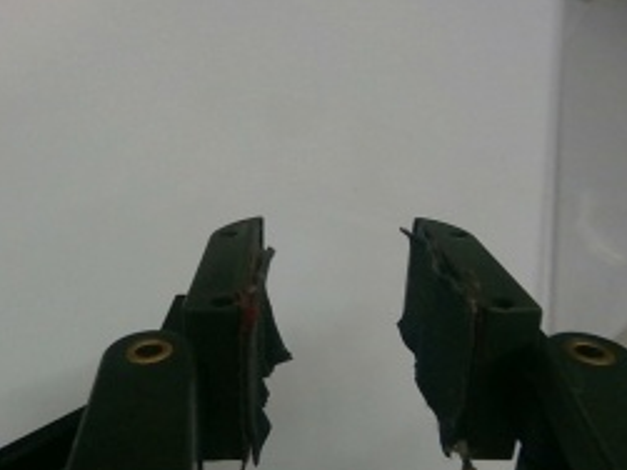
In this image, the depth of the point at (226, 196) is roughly 21 cm.
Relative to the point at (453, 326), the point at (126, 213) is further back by 11 cm.
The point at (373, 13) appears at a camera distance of 33 cm.
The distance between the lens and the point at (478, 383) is 8 cm.
